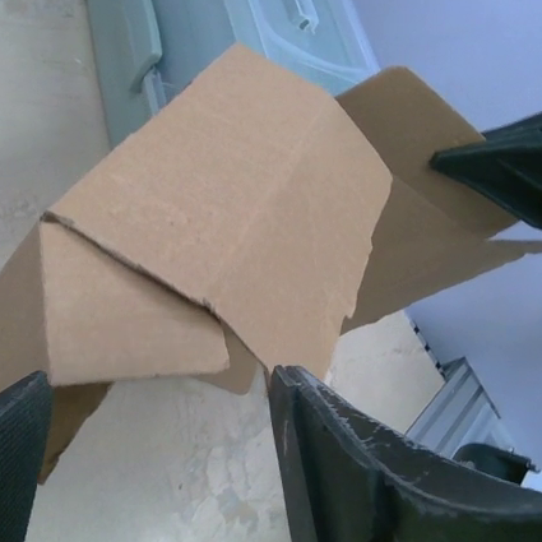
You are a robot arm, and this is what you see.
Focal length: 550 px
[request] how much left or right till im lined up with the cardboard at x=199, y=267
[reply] 0.9 centimetres to the right
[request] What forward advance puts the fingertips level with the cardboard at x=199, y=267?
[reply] ~5.5 centimetres
